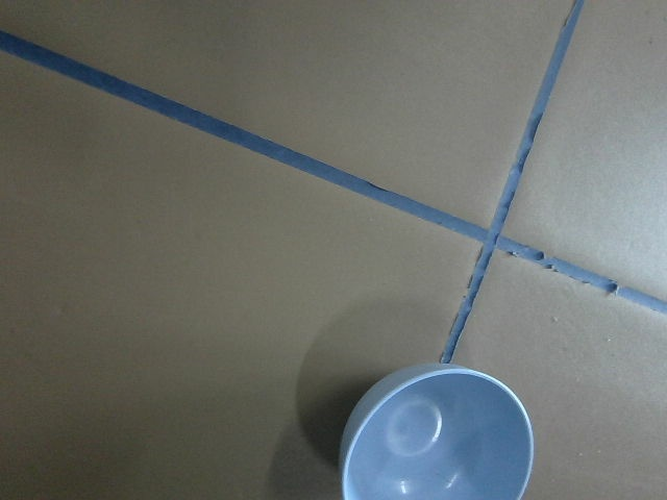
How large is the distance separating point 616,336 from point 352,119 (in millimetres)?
289

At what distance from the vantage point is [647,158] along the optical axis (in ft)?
1.273

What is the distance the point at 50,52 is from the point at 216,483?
28.5 centimetres

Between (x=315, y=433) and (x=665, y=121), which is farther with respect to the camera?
(x=665, y=121)

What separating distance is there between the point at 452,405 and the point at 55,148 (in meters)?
0.303

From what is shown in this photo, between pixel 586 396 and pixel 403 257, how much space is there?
0.211 meters

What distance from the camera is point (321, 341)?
1.097 ft

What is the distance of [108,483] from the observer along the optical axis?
1.014 ft

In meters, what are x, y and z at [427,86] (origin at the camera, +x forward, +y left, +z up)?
(0.330, -0.064, 0.113)

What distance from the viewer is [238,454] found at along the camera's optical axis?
32.9 cm

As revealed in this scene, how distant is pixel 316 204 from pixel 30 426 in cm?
22.2

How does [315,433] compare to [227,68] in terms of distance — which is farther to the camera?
[315,433]

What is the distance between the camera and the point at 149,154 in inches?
11.38

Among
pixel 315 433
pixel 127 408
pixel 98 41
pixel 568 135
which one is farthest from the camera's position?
pixel 568 135

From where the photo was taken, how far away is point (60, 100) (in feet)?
0.895

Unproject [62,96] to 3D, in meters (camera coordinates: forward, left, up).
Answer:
(0.272, 0.153, 0.088)

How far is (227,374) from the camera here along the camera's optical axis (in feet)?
1.050

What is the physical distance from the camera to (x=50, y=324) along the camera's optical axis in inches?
11.31

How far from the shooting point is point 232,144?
0.301m

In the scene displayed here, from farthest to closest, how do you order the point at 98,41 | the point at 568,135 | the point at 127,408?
1. the point at 568,135
2. the point at 127,408
3. the point at 98,41

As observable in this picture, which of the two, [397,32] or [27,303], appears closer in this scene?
[27,303]

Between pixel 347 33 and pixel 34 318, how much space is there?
0.847 ft

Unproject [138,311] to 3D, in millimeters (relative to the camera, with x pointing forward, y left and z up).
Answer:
(300, 121, -37)
